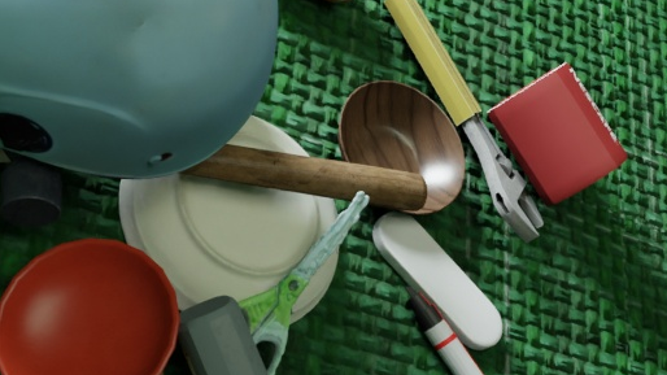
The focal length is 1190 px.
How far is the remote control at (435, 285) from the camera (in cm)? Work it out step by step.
Edge pixels: (379, 217), (497, 343)
Physical size across the view: about 13.9 cm
Size in pixels = sqrt((497 - 379)^2 + (343 - 217)^2) = 173 px
Depth = focal length * physical size / size in pixels = 1190 * 13.9 / 173 = 95.6 cm
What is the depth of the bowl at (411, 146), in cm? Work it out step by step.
Edge pixels: (403, 83), (403, 212)
Physical size across the view: about 10.5 cm
Size in pixels = 212 - 83 = 129 px
Depth = focal length * physical size / size in pixels = 1190 * 10.5 / 129 = 96.9 cm
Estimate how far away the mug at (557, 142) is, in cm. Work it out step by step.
Edge pixels: (526, 86), (589, 186)
Physical size across the view: about 10.3 cm
Size in pixels = sqrt((589 - 526)^2 + (186 - 86)^2) = 118 px
Depth = focal length * physical size / size in pixels = 1190 * 10.3 / 118 = 103.9 cm
